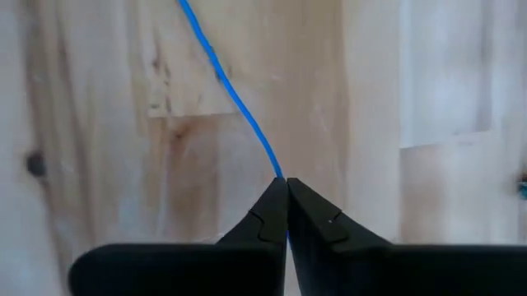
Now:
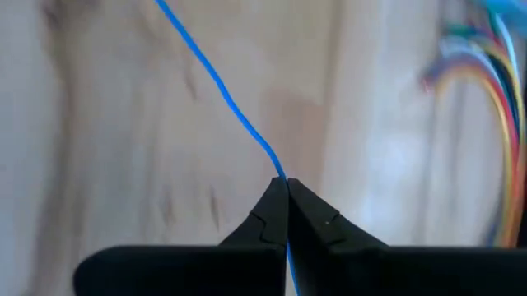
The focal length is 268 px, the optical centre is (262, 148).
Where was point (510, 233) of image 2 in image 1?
out of view
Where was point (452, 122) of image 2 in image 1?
out of view
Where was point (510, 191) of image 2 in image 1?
out of view
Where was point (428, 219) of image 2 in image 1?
[484, 83]
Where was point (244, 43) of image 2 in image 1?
out of view
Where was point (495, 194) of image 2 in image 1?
out of view
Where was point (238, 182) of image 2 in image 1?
[230, 26]
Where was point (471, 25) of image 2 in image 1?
out of view
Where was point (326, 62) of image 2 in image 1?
out of view
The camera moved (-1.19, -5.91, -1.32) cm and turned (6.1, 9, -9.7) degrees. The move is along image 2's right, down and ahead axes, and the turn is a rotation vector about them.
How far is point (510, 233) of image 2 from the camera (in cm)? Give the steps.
In image 1: out of view, so can't triangulate
Depth: about 29.0 cm
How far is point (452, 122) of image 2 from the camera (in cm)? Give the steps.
In image 1: out of view, so can't triangulate
Depth: about 23.0 cm
